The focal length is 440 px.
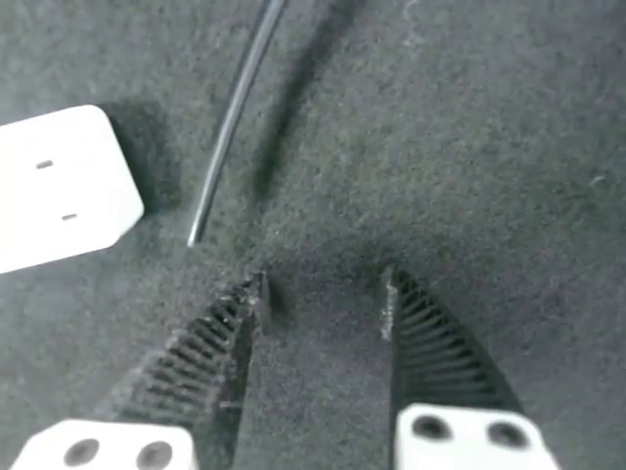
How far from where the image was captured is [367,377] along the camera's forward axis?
0.14 m

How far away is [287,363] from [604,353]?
0.307 ft

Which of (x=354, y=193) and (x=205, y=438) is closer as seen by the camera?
(x=205, y=438)

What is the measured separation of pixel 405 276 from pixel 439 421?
4.7cm

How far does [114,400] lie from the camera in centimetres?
8.5

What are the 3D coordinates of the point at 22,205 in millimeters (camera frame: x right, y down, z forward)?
(-71, -6, 112)

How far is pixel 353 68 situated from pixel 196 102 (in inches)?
1.59

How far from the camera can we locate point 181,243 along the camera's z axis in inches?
4.91

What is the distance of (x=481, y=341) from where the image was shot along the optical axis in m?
0.13

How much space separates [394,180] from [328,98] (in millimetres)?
27

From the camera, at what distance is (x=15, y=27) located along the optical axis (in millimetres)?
108

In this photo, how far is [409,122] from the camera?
112 millimetres

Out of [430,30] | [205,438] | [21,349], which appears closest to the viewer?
[205,438]

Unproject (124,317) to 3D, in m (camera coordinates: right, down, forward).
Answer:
(-0.054, 0.026, 0.133)

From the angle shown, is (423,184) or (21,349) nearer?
(423,184)

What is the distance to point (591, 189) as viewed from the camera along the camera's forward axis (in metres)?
0.12

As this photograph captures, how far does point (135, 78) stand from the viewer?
11.1 cm
